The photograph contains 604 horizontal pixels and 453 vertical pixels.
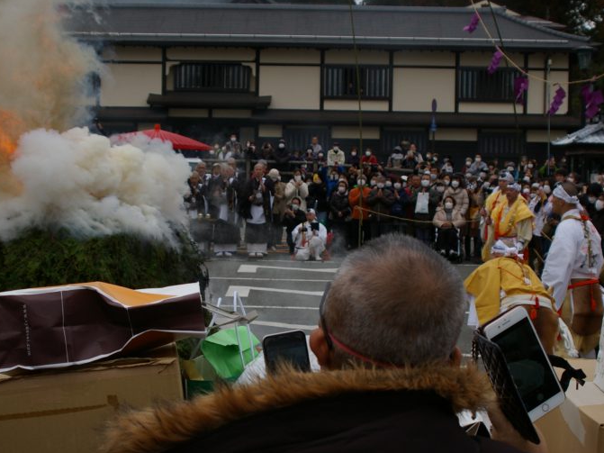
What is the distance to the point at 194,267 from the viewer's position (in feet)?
13.5

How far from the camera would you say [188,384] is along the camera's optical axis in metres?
2.88

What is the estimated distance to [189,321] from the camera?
2.47 m

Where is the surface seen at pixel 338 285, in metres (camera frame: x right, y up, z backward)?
(0.08, -0.12, -1.65)

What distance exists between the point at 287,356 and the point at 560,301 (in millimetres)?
5535

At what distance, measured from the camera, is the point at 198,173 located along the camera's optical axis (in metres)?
16.8

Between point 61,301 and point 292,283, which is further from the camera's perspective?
point 292,283

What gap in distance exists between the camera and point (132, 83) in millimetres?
26525

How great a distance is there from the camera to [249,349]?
3.45 metres

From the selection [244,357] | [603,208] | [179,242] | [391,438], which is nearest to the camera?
[391,438]

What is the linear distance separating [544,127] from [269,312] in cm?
1896

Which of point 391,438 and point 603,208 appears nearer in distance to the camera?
point 391,438

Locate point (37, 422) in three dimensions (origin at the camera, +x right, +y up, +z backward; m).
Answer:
(-0.77, -0.57, -2.31)

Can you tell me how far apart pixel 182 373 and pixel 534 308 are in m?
3.67

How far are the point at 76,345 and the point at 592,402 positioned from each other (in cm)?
167

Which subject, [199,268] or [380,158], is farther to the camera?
[380,158]

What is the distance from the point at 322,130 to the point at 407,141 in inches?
112

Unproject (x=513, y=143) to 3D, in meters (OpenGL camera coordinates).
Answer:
(7.15, 2.80, -27.50)

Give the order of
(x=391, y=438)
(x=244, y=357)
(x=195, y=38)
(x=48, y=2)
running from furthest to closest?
(x=195, y=38) → (x=48, y=2) → (x=244, y=357) → (x=391, y=438)

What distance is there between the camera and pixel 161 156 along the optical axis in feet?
14.4

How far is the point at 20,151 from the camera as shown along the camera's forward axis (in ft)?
13.1

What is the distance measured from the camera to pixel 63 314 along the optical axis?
238 centimetres

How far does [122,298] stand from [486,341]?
43.6 inches
